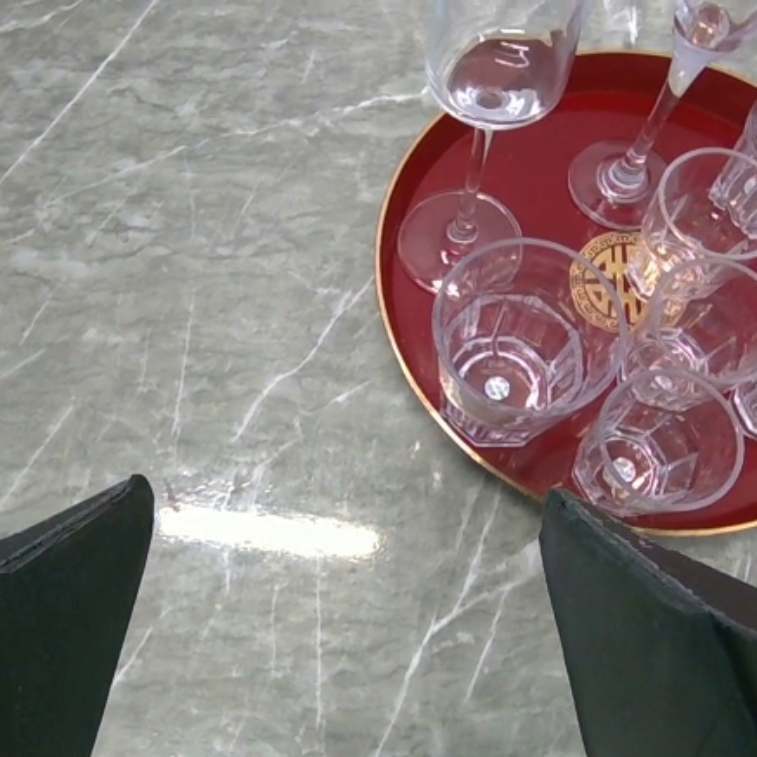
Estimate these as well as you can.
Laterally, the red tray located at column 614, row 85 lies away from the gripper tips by 15.7 centimeters right.
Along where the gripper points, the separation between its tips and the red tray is 36.3 centimeters.
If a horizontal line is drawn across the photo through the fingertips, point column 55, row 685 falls below it.
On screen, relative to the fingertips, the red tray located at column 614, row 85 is higher.
